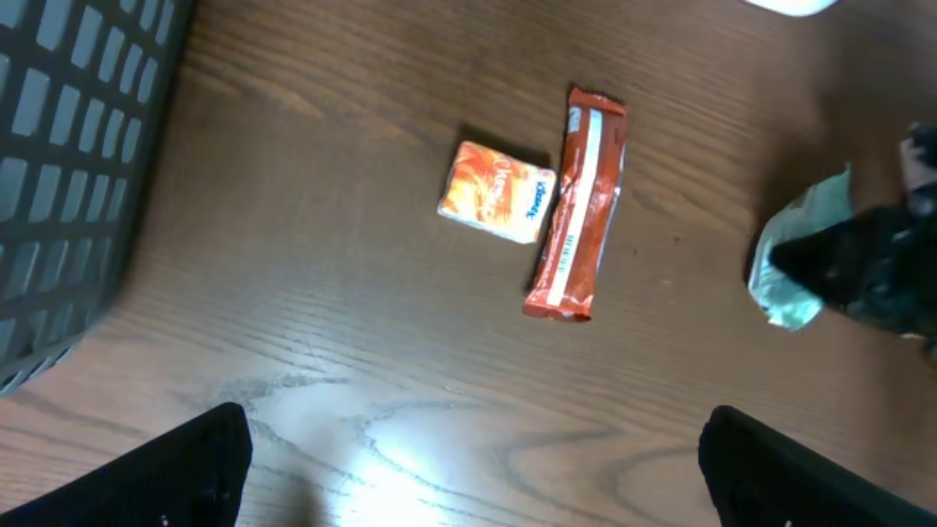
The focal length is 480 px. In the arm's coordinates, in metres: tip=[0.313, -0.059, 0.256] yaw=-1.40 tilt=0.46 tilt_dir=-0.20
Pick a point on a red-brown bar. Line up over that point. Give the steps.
Red-brown bar: at (579, 207)
Going straight down, the gripper lands at: (409, 298)
Offset right in the image ≈ 0.120 m
Offset up in the image ≈ 0.069 m
Image right, in the arm's axes = (cos(yaw), sin(yaw)) = (cos(-1.40), sin(-1.40)) = (0.170, -0.985)
Image up, in the arm's axes = (-sin(yaw), cos(yaw)) = (0.985, 0.170)
Move = offset right × image right + offset up × image up = 0.120 × (0.170, -0.985) + 0.069 × (0.985, 0.170) = (0.088, -0.106) m
New position = tip + move = (0.313, -0.059) + (0.088, -0.106) = (0.401, -0.165) m
Distance to move = √(0.088² + (-0.106)²) = 0.138 m
Lined up before moving (within 0.02 m)? 0.138 ≥ 0.02, so no
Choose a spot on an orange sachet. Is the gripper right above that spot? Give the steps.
Orange sachet: at (497, 191)
Going straight down, the gripper lands at: (409, 298)
Offset right in the image ≈ 0.059 m
Offset up in the image ≈ 0.078 m
Image right, in the arm's axes = (cos(yaw), sin(yaw)) = (cos(-1.40), sin(-1.40)) = (0.170, -0.985)
Image up, in the arm's axes = (-sin(yaw), cos(yaw)) = (0.985, 0.170)
Move = offset right × image right + offset up × image up = 0.059 × (0.170, -0.985) + 0.078 × (0.985, 0.170) = (0.087, -0.045) m
New position = tip + move = (0.313, -0.059) + (0.087, -0.045) = (0.400, -0.104) m
Distance to move = √(0.087² + (-0.045)²) = 0.098 m
Lined up (within 0.02 m)? 0.098 ≥ 0.02, so no
